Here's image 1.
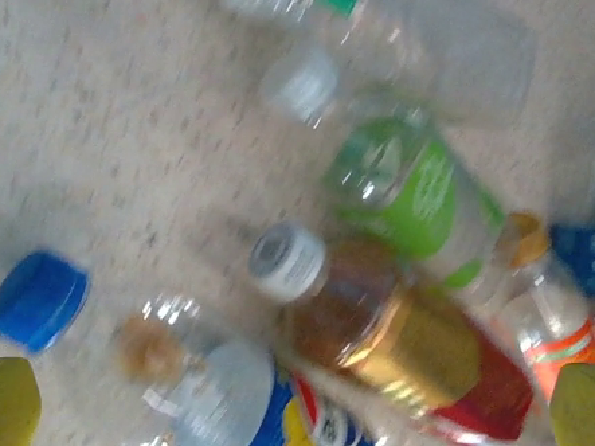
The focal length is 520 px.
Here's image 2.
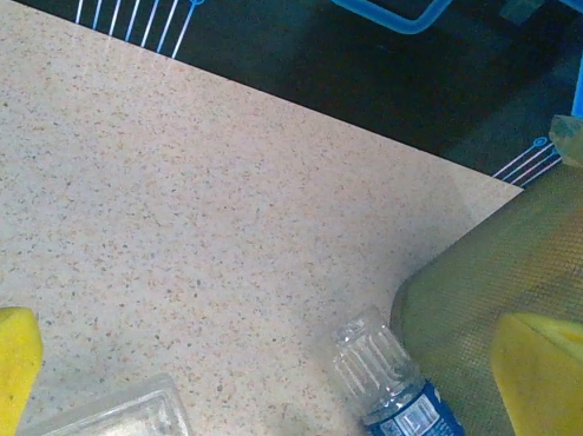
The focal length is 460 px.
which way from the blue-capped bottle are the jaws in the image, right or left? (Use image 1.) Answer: right
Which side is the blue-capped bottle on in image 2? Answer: right
